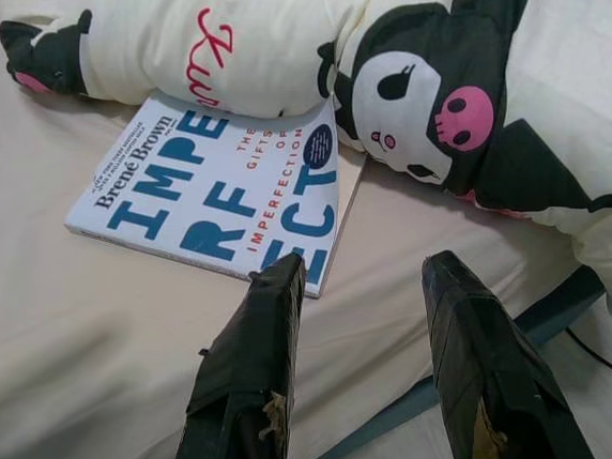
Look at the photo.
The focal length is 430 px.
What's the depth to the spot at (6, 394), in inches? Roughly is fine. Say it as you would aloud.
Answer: ten inches
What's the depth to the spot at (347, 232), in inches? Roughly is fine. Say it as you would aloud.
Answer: thirteen inches
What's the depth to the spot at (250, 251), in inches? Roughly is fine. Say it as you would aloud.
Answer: twelve inches
